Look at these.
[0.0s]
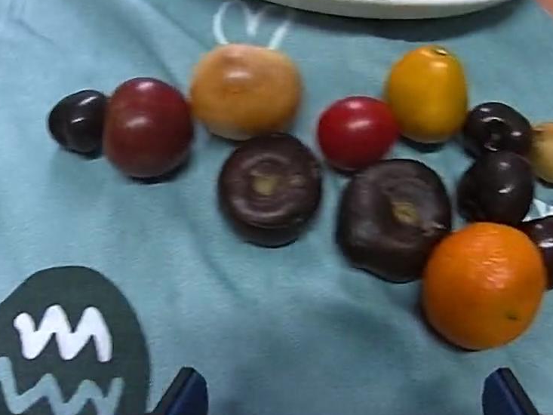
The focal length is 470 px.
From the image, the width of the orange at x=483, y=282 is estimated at 4.6 centimeters.
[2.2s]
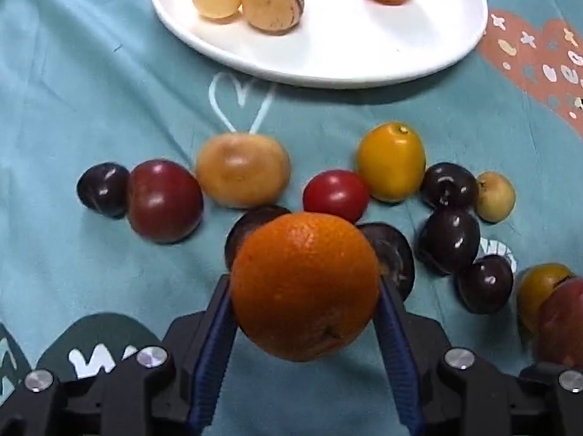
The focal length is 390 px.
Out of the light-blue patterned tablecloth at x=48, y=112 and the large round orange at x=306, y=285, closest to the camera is the large round orange.
